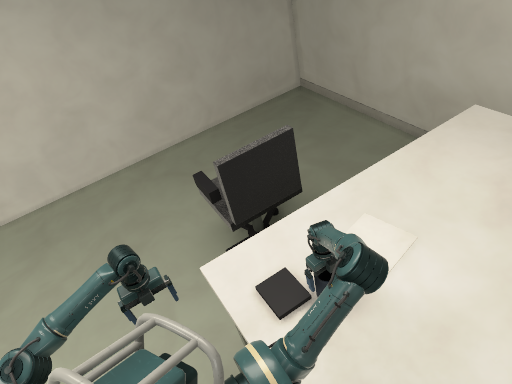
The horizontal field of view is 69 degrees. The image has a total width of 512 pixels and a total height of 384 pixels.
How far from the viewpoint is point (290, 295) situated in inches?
48.22

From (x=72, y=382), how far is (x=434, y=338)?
3.116ft

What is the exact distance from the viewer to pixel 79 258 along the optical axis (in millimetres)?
2729

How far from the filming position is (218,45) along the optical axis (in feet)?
11.396

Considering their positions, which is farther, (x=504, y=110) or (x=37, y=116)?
(x=37, y=116)

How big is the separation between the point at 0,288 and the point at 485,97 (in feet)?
11.700

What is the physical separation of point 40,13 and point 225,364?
8.828 feet

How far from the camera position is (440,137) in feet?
5.710

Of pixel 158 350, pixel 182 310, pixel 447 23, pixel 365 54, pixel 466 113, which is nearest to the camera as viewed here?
pixel 466 113

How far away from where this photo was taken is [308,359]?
0.747m

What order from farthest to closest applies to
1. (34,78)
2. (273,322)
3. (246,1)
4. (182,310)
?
1. (246,1)
2. (34,78)
3. (182,310)
4. (273,322)

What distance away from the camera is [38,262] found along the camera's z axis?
2781 mm

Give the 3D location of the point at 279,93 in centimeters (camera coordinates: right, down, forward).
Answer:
(26.0, -109.0, 410.2)

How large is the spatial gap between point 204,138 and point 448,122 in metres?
2.397

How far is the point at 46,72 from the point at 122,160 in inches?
38.33

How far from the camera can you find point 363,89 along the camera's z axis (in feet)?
10.995

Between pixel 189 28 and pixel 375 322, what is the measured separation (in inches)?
117.06

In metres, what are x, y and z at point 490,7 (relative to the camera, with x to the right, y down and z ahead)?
(1.340, -1.054, 2.118)

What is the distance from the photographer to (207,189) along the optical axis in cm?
197.1

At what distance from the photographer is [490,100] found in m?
2.379

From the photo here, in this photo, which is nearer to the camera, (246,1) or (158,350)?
(158,350)

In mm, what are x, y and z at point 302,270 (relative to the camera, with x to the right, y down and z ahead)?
(165, 279, 1316)

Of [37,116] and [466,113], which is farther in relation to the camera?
[37,116]
